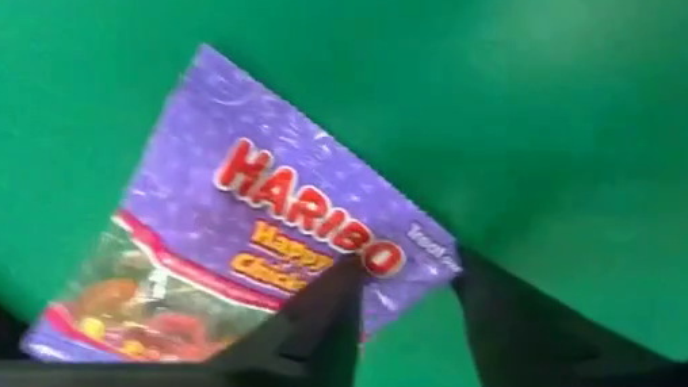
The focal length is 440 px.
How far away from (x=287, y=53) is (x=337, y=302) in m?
0.048

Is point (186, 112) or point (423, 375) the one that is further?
point (423, 375)

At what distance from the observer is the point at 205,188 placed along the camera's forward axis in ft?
0.345

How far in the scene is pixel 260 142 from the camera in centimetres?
9.8

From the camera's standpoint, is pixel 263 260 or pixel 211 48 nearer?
pixel 211 48

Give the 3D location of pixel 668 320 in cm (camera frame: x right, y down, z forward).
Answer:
(7.9, 3.1, 9.9)

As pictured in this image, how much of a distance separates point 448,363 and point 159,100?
0.326 ft

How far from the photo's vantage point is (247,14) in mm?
84

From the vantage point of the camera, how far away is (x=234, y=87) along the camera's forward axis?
0.092 m

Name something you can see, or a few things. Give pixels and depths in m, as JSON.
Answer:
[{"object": "Haribo packet", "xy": [243, 242], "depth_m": 0.110}]

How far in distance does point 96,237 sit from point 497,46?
4.24 inches

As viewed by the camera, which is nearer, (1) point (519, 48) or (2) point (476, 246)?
(1) point (519, 48)

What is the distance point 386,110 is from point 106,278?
90 millimetres

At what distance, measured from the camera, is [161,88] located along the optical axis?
0.095 metres

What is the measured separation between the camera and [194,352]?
12.4 cm

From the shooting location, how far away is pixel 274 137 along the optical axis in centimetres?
9.6

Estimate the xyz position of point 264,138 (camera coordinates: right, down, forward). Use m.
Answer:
(-0.017, -0.012, 0.097)

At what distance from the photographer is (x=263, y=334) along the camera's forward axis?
67 millimetres
